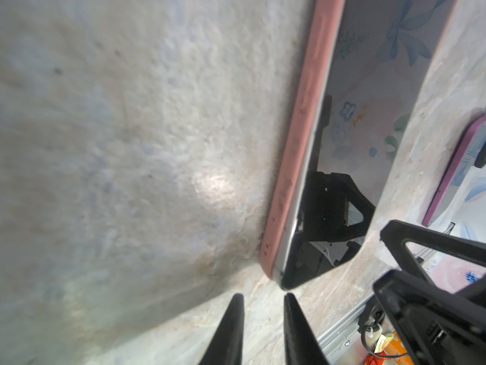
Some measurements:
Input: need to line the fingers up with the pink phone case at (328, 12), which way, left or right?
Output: right
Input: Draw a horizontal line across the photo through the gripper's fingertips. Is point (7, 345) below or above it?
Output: below
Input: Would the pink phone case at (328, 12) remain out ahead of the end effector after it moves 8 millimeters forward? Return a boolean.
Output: true
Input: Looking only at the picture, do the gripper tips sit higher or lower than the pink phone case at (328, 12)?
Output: lower
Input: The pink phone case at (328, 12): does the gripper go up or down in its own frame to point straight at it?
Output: up
